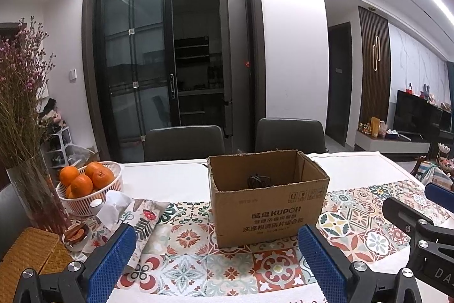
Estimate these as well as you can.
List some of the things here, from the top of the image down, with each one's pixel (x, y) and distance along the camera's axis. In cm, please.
- dark gray chair: [306, 136], 93.2 cm
- dark gray chair: [189, 142], 85.5 cm
- orange fruit: [90, 169], 51.6 cm
- orange fruit: [67, 174], 51.5 cm
- orange fruit: [102, 177], 49.3 cm
- orange fruit: [81, 186], 44.7 cm
- white plastic basket: [80, 207], 46.2 cm
- brown cardboard box: [242, 215], 35.2 cm
- small bowl: [78, 247], 36.3 cm

